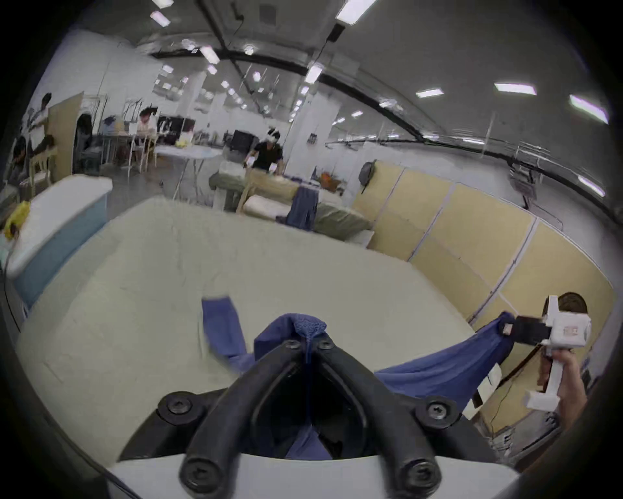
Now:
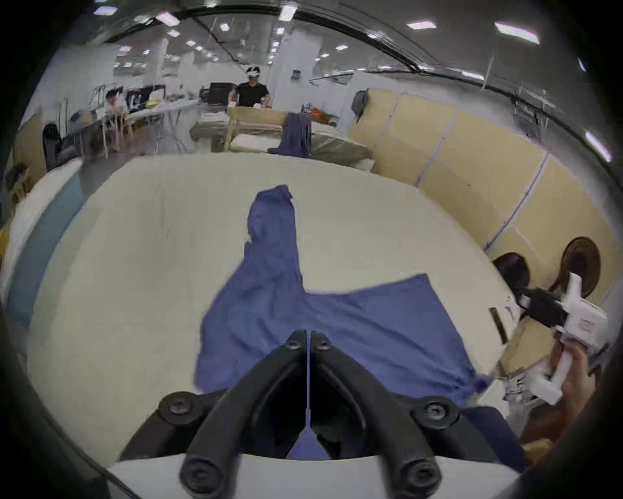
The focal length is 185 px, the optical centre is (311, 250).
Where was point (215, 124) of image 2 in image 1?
[233, 179]
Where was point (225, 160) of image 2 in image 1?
[236, 223]
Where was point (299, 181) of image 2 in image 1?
[302, 254]
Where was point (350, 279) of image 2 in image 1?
hidden
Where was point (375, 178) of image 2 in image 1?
[371, 255]
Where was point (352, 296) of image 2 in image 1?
hidden
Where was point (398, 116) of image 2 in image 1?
[400, 190]
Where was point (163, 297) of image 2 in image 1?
[175, 336]
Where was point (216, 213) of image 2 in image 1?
[226, 275]
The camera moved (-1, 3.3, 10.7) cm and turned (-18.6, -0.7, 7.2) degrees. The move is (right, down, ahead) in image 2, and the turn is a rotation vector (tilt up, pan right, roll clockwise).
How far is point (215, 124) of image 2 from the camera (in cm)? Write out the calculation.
Match in image 1: (233, 179)
Lens distortion: too large to triangulate
Estimated depth ≈ 138.1 cm
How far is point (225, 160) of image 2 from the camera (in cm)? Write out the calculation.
Match in image 1: (236, 223)
Lens distortion: too large to triangulate
Estimated depth ≈ 71.0 cm
